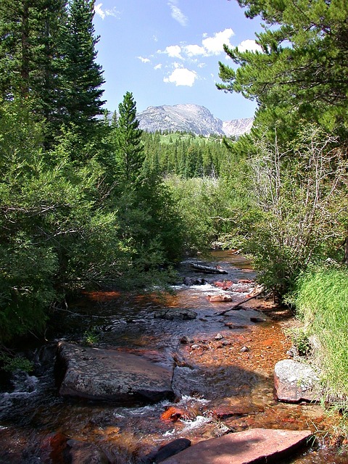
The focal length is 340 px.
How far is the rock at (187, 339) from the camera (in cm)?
880.1
